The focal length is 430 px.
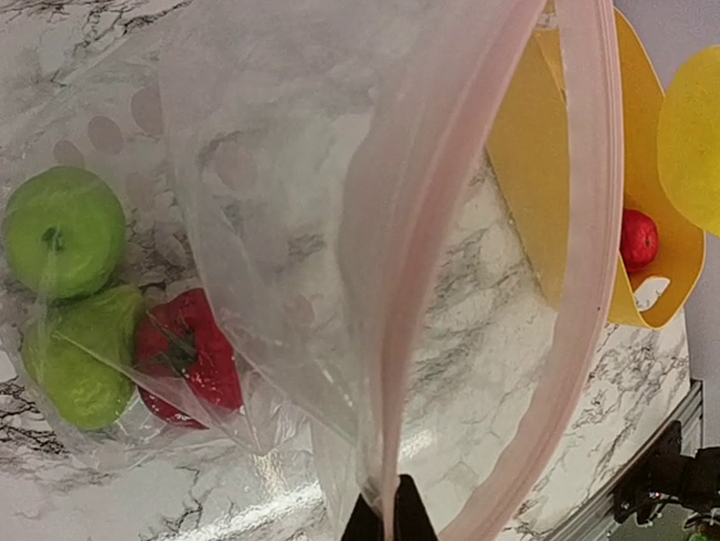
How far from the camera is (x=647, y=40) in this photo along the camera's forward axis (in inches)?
20.65

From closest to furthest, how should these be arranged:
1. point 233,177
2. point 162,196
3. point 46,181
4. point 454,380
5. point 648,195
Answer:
point 46,181
point 162,196
point 233,177
point 454,380
point 648,195

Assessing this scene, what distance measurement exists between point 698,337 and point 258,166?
74.2 cm

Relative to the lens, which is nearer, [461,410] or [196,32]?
[196,32]

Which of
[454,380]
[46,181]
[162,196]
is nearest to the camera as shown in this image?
[46,181]

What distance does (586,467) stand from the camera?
0.434m

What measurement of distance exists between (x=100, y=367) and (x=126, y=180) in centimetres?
12.7

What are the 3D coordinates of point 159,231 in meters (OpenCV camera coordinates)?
(-0.136, -0.026, 0.271)

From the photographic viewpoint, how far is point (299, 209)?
0.305m

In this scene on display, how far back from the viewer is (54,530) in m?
0.217

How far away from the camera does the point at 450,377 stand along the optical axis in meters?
0.357

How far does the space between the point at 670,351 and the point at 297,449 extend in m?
0.574

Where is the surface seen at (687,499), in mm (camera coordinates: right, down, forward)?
(431, 309, 404)

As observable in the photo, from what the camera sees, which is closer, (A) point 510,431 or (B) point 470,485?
(B) point 470,485

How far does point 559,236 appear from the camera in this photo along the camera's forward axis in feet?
1.138

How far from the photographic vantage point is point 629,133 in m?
0.417

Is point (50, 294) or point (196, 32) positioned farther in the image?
point (196, 32)

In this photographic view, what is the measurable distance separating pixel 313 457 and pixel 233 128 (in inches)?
9.77

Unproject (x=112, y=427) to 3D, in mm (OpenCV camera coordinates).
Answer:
(-168, 105, 246)

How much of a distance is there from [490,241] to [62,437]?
38.3cm

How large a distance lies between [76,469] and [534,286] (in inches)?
16.79

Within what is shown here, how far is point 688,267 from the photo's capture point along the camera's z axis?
1.240 ft

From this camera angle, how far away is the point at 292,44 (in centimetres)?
31.1
